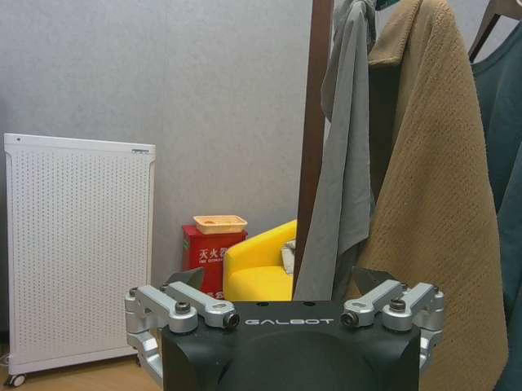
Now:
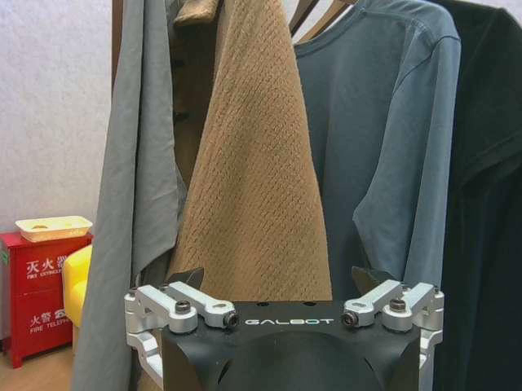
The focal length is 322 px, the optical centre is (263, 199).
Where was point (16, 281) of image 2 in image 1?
[192, 264]
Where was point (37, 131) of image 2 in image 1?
[211, 145]
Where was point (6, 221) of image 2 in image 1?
[186, 216]
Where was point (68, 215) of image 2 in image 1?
[227, 214]
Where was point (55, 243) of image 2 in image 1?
[219, 237]
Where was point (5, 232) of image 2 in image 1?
[186, 224]
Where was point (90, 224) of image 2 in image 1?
[245, 222]
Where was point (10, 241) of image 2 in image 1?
[189, 232]
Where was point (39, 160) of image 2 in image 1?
[211, 169]
